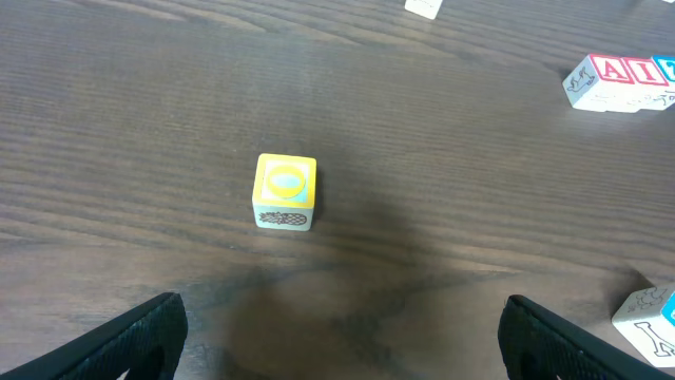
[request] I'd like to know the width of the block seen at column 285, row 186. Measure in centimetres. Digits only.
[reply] 3.0
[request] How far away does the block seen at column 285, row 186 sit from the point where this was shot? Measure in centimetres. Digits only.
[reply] 17.1
